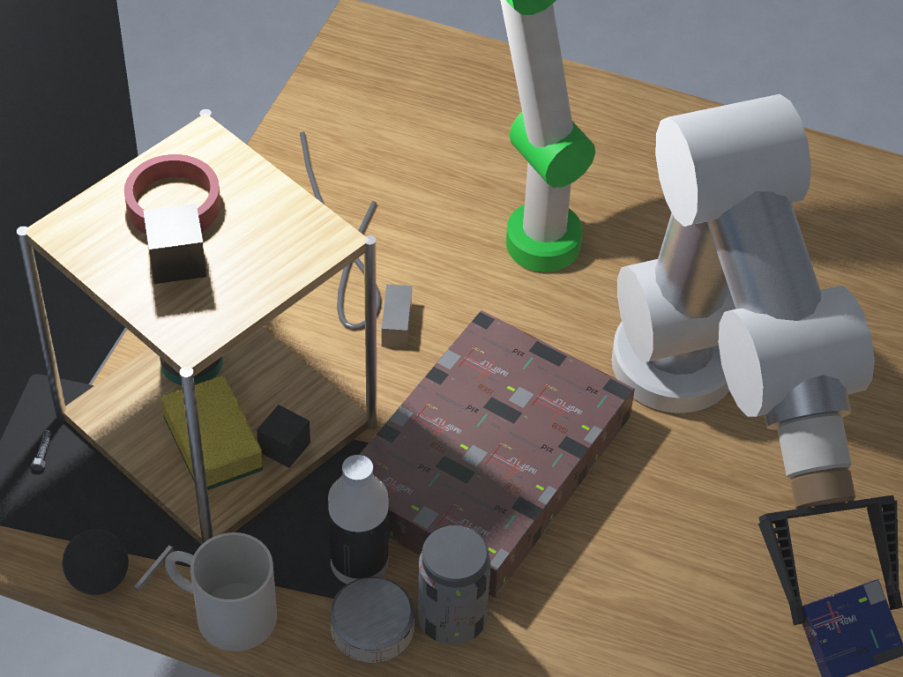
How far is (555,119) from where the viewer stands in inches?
85.68

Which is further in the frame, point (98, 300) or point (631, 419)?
point (631, 419)

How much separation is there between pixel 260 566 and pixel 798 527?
57.3cm

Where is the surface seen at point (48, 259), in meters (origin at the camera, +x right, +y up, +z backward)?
(-0.393, 0.077, -1.959)

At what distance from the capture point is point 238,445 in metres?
2.123

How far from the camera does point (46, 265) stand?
9.486 ft

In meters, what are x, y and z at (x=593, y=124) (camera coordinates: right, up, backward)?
(0.177, 0.268, -2.512)

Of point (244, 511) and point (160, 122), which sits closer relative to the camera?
point (244, 511)

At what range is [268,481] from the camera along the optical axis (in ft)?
7.019

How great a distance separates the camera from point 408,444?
2127 mm

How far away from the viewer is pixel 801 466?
6.332 ft

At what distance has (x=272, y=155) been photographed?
2.465 metres

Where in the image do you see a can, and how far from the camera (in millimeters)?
(372, 620), 2011 millimeters

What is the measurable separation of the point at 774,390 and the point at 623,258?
1.580 feet

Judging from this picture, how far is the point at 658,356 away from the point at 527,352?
0.147 m

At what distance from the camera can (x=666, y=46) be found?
3.707 meters

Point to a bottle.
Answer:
[358, 522]

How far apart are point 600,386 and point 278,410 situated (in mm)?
350

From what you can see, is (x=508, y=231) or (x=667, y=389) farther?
(x=508, y=231)
